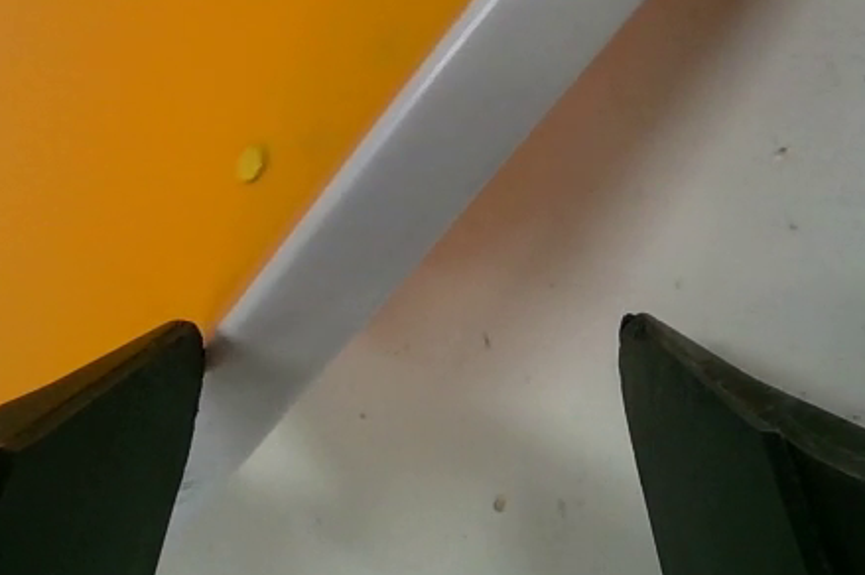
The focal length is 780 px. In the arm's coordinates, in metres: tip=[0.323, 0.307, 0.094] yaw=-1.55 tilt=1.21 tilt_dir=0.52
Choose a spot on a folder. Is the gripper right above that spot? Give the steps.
Folder: pixel (199, 10)
Going straight down, the gripper lands at: (629, 323)
Gap right in the image ≈ -0.052 m
Gap up in the image ≈ 0.075 m
Image right, in the arm's axes = (cos(yaw), sin(yaw)) = (cos(-1.55), sin(-1.55)) = (0.021, -1.000)
Image up, in the arm's axes = (-sin(yaw), cos(yaw)) = (1.000, 0.021)
Move = gap right × image right + gap up × image up = -0.052 × (0.021, -1.000) + 0.075 × (1.000, 0.021) = (0.074, 0.054) m
Goal = tip + move = (0.323, 0.307) + (0.074, 0.054) = (0.397, 0.361) m
Length of the move = √(0.074² + 0.054²) = 0.092 m
Lined up (within 0.02 m)? 0.092 ≥ 0.02, so no
